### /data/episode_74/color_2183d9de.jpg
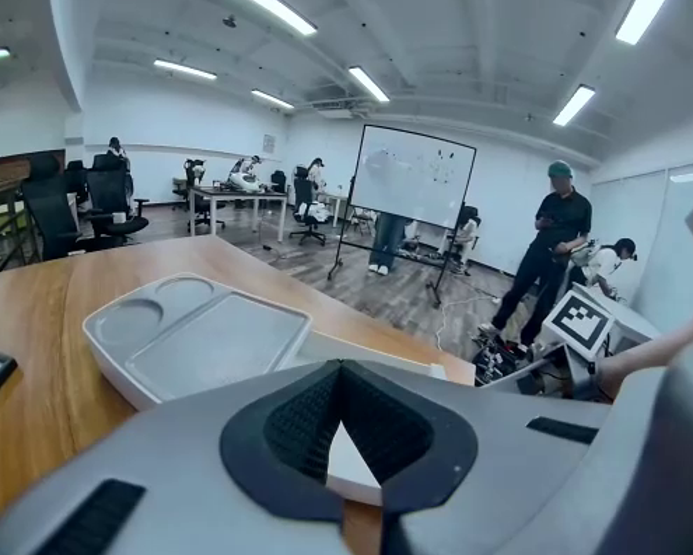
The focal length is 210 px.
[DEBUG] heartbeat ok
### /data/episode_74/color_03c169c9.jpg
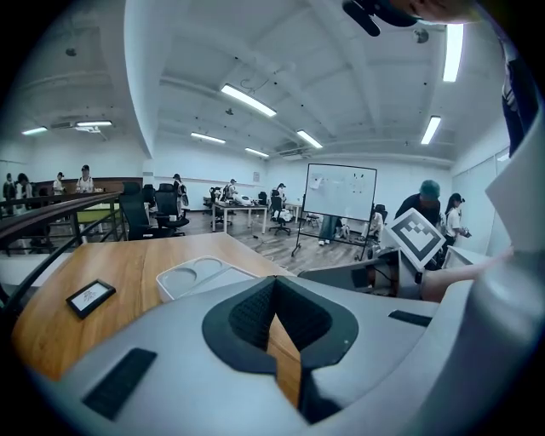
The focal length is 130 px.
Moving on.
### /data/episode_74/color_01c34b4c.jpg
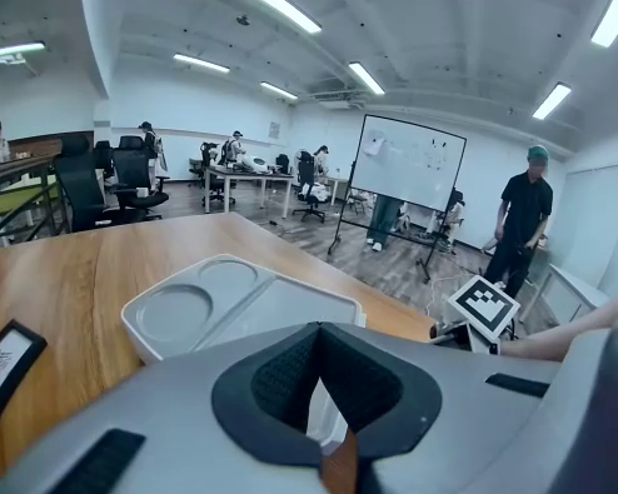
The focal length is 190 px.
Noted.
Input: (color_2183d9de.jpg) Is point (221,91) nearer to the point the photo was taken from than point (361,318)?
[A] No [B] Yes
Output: [A] No
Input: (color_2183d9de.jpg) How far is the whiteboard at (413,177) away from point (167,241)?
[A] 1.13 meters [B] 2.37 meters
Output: [B] 2.37 meters
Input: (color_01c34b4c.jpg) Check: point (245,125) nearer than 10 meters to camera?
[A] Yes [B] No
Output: [A] Yes
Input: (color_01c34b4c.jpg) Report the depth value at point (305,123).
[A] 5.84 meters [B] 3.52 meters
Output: [A] 5.84 meters
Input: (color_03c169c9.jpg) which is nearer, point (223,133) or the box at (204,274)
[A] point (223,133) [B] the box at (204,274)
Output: [B] the box at (204,274)
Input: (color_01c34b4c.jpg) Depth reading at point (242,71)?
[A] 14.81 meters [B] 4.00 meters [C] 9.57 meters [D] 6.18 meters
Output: [B] 4.00 meters
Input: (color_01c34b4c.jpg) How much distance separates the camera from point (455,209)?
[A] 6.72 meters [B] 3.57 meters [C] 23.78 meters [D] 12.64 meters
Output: [B] 3.57 meters
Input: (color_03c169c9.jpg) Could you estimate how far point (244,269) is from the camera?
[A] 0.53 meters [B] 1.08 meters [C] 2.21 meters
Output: [A] 0.53 meters
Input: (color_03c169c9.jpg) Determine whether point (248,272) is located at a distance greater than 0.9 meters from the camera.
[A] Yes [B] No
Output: [B] No
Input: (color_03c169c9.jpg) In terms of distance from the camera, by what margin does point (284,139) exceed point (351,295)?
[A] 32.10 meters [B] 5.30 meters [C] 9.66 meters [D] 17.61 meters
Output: [B] 5.30 meters
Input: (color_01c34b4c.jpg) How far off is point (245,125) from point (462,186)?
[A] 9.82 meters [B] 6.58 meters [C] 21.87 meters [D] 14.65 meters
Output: [B] 6.58 meters
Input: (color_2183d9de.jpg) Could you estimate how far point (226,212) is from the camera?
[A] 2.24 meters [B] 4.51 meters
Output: [B] 4.51 meters
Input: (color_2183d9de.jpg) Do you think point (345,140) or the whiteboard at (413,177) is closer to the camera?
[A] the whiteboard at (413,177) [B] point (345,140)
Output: [A] the whiteboard at (413,177)
